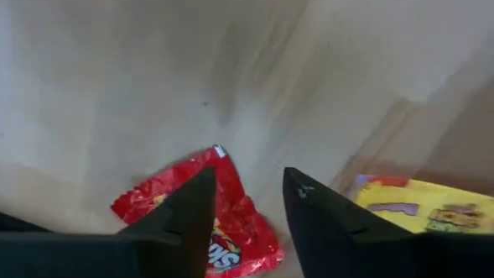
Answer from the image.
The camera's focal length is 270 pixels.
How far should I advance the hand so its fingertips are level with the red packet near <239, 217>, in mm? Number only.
31
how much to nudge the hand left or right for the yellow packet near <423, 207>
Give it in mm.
right: 84
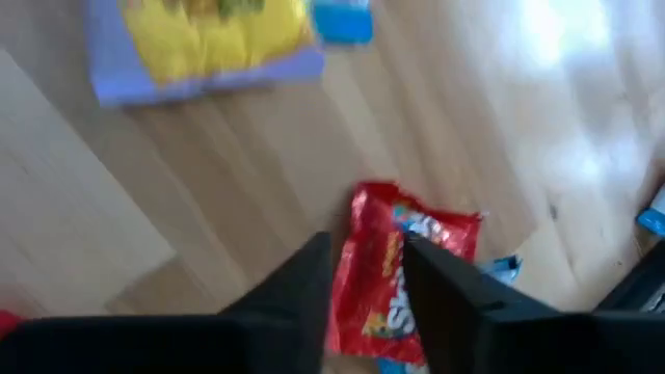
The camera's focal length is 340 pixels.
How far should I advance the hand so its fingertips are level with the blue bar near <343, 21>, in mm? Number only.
57
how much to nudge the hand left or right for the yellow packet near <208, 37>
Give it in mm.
left: 54
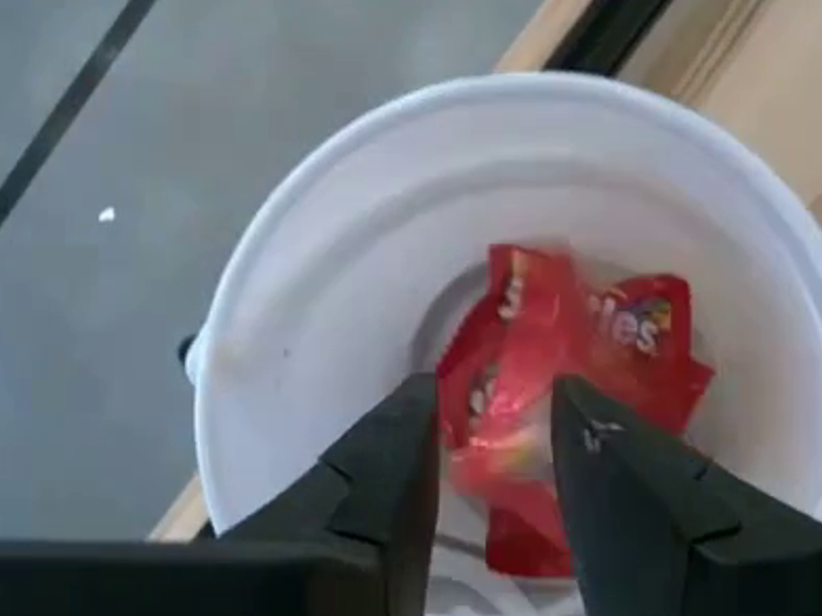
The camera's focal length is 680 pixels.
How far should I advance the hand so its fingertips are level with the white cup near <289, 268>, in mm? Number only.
70
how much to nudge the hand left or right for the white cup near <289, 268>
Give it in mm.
left: 49
